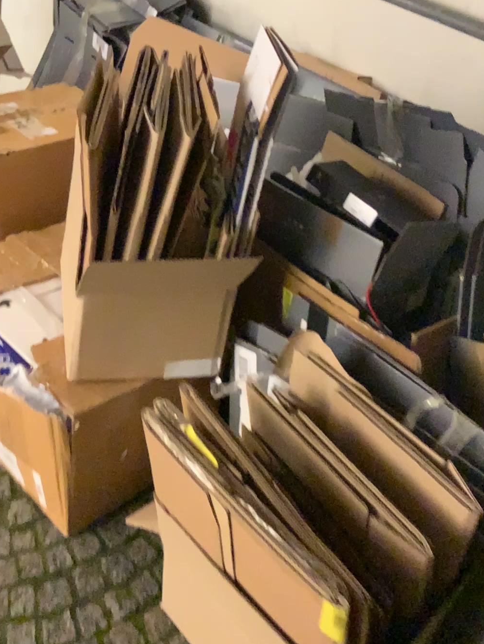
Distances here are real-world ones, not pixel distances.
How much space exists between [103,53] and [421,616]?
4.20 ft

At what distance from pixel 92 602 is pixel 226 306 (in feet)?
1.97

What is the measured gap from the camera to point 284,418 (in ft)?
3.89

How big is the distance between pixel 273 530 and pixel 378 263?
569mm

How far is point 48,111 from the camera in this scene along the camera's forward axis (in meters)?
1.65

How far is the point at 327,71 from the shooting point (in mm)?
2026

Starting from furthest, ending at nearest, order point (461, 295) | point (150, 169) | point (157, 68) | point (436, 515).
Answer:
point (461, 295) > point (157, 68) > point (150, 169) > point (436, 515)

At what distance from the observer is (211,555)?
3.73 feet

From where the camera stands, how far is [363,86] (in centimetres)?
190

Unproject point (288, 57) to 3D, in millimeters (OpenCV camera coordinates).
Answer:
(73, -420, 1203)

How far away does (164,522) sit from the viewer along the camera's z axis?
49.5 inches

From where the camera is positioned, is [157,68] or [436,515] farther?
[157,68]

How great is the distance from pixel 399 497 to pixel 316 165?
0.68 metres

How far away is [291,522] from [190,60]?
2.95 feet

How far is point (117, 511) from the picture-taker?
1.62 m

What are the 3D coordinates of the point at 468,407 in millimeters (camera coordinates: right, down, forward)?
(414, 156, 1423)

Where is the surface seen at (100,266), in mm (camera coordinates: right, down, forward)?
(-226, -88, 1218)

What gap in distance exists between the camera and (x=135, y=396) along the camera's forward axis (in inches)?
56.9

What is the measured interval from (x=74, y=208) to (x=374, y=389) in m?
0.61

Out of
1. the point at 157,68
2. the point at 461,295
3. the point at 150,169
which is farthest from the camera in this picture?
the point at 461,295

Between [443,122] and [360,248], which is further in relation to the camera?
[443,122]

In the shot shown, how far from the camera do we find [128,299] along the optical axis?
1.30 meters
